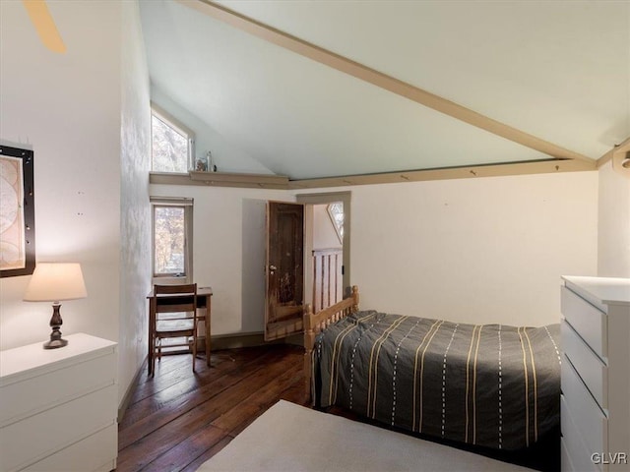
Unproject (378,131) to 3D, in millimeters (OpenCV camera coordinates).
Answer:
(632, -1044, 3025)

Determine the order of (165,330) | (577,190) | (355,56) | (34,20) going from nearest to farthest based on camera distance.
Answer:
(34,20) → (355,56) → (577,190) → (165,330)

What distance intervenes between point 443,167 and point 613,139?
135 cm

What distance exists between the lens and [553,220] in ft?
9.07

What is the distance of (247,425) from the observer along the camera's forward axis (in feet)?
7.74

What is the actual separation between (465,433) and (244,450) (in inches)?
58.9

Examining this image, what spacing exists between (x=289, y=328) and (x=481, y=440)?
253cm

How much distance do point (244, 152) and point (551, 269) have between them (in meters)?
3.79

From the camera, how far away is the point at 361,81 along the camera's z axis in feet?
8.15

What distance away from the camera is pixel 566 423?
1.61m

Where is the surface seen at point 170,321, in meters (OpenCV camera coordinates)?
(-1.88, 1.11, 3.97)

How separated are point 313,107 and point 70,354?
8.87ft

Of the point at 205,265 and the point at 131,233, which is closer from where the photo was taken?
the point at 131,233

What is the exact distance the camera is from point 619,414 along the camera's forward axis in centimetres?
110

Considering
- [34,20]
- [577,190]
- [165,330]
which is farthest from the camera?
[165,330]

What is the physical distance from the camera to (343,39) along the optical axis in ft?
6.75

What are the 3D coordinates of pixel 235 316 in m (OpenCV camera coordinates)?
(-1.07, 1.08, 4.11)

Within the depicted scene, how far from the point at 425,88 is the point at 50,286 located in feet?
9.22

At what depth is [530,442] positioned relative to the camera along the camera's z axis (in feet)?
6.14

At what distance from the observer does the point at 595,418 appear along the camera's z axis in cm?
121

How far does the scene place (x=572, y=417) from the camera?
4.93 ft

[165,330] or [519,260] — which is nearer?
[519,260]

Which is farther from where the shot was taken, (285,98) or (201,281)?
(201,281)
